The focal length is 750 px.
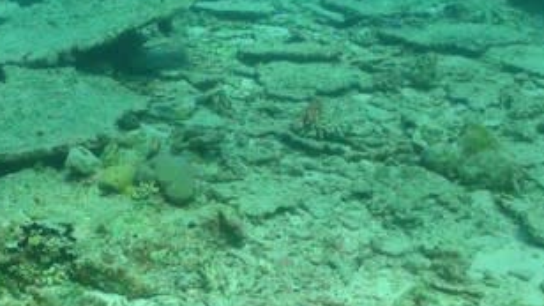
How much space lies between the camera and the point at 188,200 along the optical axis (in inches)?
238

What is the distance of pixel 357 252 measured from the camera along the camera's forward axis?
6086 millimetres

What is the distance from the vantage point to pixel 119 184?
232 inches

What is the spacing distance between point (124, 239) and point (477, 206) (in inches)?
129

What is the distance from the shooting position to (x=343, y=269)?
581cm

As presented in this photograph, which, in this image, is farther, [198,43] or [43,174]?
[198,43]

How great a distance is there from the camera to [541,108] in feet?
29.2

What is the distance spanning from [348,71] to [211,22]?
3.00m

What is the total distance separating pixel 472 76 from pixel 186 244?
5.50m

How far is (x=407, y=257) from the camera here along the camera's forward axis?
6.08 metres

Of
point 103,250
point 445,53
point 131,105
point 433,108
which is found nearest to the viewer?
point 103,250

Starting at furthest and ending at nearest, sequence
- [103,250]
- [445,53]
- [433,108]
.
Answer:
1. [445,53]
2. [433,108]
3. [103,250]

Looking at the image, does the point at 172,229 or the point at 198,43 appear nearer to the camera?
the point at 172,229

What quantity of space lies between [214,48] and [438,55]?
3030mm

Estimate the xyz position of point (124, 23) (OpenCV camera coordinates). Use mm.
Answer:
(-1711, -1498, 8488)

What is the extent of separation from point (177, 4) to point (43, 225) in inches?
176

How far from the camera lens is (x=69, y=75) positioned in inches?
306

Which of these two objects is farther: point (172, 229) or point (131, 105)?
point (131, 105)

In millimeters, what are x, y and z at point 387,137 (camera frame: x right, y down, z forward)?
(1154, -168, 7891)

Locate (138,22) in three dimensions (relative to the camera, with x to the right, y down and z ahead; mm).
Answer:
(-1547, -1517, 8504)

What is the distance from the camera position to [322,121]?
25.9 ft

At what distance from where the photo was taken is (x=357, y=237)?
627cm

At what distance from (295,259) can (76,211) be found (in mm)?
1714
